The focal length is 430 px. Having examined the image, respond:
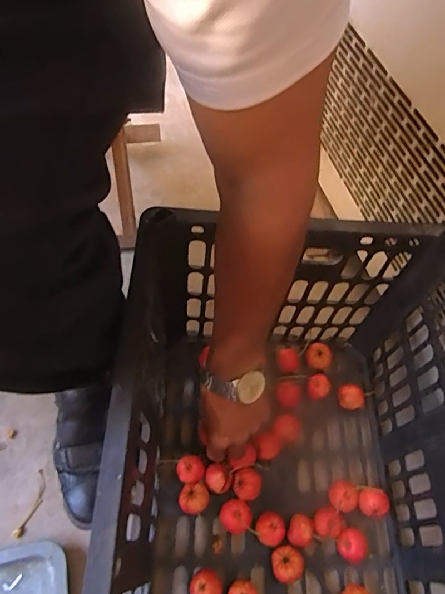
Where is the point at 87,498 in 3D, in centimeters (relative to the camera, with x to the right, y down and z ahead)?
(-15.3, 22.8, 48.6)

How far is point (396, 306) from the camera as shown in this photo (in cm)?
54.1

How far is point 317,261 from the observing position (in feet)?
1.508

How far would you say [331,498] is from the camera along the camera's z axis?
1.664 feet

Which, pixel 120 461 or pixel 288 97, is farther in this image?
pixel 120 461

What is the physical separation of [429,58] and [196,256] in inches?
12.10

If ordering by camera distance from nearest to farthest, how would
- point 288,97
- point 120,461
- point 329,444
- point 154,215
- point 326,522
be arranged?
point 288,97
point 120,461
point 154,215
point 326,522
point 329,444

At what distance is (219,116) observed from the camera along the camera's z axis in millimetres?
239

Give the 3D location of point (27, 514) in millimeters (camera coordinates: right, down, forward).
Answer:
(-229, 255, 504)

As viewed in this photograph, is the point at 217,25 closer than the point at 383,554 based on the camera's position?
Yes

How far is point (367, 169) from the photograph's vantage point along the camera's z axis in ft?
1.882

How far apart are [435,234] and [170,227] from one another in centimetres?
25.6

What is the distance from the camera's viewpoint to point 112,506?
0.280 m

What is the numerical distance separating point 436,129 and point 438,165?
3.6cm

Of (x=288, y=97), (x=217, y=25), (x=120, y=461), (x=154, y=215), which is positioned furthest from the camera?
(x=154, y=215)

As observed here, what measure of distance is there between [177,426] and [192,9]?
1.559ft

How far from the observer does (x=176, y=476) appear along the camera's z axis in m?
0.511

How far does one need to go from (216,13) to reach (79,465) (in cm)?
47.6

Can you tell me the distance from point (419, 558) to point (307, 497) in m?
0.130

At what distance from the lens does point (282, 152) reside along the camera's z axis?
0.249m

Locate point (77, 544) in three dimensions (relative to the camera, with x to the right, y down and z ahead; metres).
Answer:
(-0.168, 0.287, 0.499)

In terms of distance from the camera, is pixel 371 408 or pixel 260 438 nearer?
pixel 260 438

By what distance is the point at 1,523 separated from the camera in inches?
19.58
